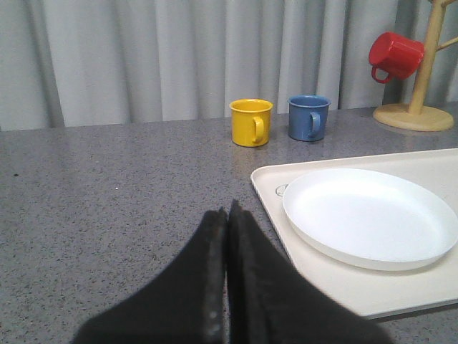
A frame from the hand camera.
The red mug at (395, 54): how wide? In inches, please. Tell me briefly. Measured across, the red mug at (395, 54) comes to 3.7in.
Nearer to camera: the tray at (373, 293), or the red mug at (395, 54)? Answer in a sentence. Looking at the tray at (373, 293) and the red mug at (395, 54), what sits nearer the lens is the tray.
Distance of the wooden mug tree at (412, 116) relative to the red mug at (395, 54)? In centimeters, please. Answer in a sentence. Between the red mug at (395, 54) and the wooden mug tree at (412, 116), the distance is 15.1cm.
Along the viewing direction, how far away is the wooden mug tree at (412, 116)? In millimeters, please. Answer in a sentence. The camera is separated from the wooden mug tree at (412, 116) by 735mm.
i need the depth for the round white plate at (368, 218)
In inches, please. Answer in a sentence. From the lens, the round white plate at (368, 218) is about 16.5in away.
